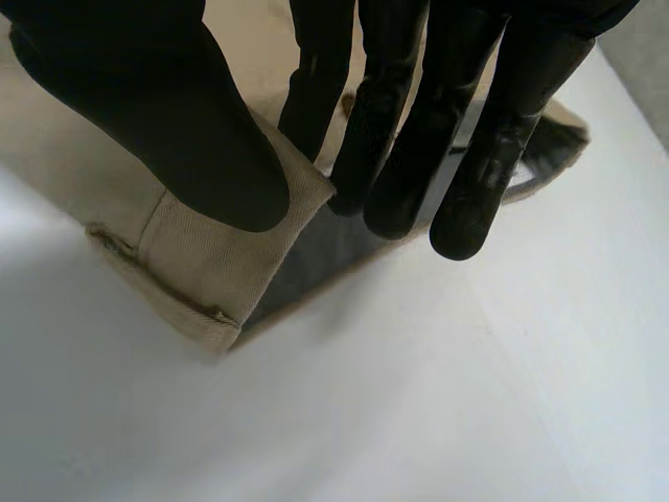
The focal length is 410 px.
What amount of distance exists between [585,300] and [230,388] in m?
0.272

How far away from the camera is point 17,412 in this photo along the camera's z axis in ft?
0.399

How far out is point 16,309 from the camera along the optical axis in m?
0.130

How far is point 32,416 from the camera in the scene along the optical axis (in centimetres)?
12.3

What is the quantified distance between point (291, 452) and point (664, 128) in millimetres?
689

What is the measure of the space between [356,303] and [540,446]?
0.444 ft

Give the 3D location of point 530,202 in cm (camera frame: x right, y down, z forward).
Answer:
(15.3, -3.5, 31.4)

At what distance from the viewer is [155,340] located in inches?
5.73

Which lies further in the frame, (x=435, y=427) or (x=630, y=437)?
(x=630, y=437)

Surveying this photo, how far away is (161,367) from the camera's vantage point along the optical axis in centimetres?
14.4

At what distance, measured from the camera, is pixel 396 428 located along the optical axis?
18.1 centimetres

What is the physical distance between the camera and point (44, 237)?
0.460 ft

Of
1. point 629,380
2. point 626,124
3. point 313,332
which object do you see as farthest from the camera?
point 626,124

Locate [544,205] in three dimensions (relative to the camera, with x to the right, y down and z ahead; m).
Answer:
(0.169, -0.033, 0.324)

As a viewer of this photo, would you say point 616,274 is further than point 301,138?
Yes

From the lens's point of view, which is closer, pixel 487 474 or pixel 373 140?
pixel 373 140

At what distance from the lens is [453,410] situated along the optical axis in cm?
20.0

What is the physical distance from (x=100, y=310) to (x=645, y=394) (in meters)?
0.357

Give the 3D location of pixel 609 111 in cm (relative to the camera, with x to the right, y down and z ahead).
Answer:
(35.1, -17.1, 51.3)

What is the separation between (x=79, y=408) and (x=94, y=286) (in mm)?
40

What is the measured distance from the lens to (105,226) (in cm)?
14.2

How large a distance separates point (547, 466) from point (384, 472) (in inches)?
4.34

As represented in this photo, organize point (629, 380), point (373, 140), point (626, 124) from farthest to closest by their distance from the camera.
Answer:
point (626, 124) → point (629, 380) → point (373, 140)
